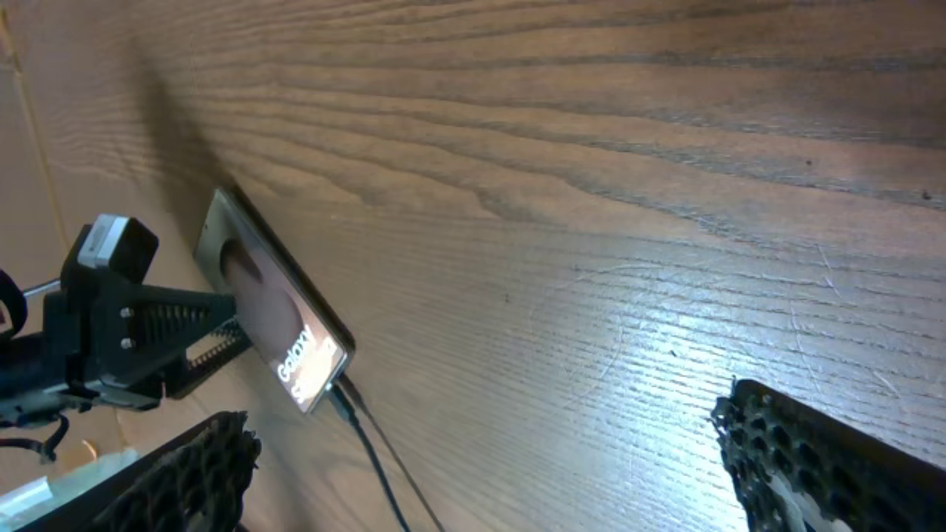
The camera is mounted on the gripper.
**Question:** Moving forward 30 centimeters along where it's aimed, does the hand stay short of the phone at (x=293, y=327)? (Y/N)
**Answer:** N

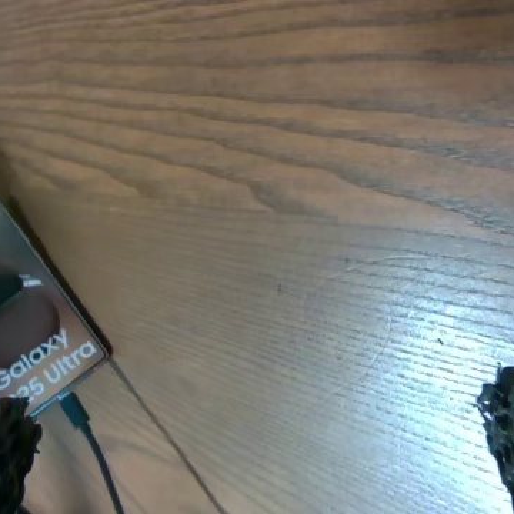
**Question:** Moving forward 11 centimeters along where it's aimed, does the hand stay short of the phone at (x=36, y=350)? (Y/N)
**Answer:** Y

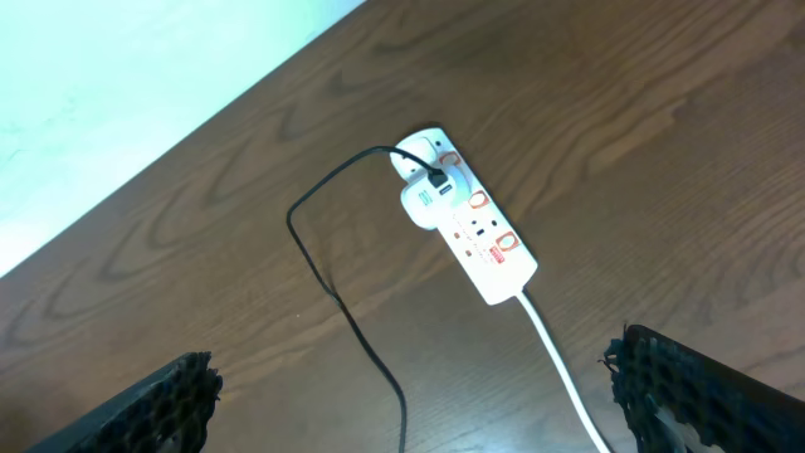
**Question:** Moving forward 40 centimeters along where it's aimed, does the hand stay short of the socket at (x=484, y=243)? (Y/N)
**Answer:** N

